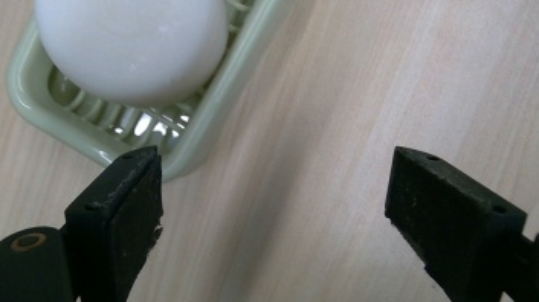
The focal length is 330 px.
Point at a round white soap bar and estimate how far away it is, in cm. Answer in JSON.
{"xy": [132, 19], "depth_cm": 10.6}
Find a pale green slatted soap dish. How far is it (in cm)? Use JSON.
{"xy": [104, 127], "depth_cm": 14.9}
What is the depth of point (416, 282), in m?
0.160
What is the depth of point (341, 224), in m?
0.161
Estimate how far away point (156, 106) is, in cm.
11.7
